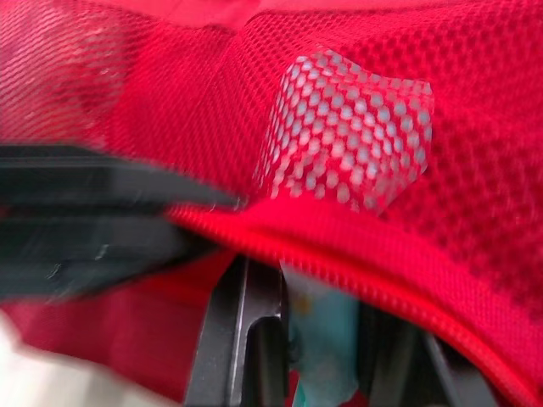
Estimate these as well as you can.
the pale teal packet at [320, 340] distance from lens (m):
0.069
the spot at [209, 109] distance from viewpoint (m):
0.120
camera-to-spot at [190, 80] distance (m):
0.132
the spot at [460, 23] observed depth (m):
0.091
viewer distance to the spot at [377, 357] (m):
0.065
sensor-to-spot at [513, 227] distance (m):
0.070
